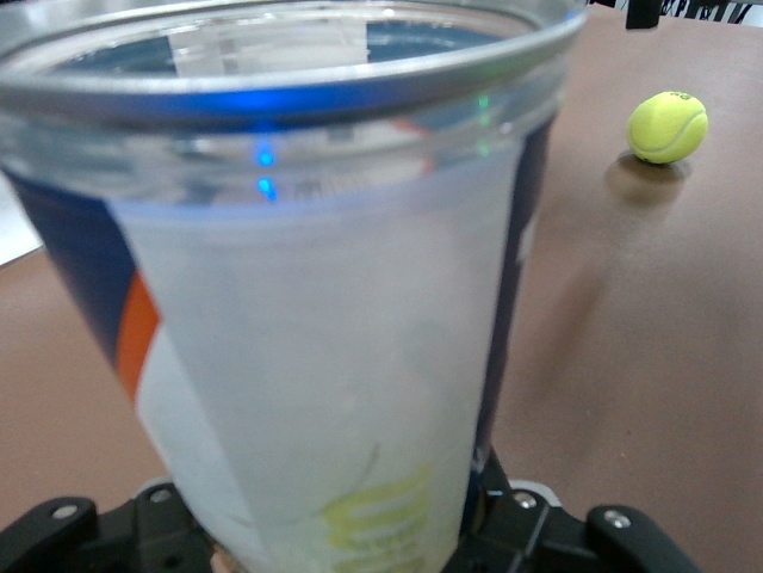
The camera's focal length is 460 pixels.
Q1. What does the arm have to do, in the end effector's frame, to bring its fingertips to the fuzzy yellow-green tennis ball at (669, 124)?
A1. 10.9 in right / 7.7 in up / 11.3 in forward.

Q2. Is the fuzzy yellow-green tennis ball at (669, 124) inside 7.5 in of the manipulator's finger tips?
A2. Nope.

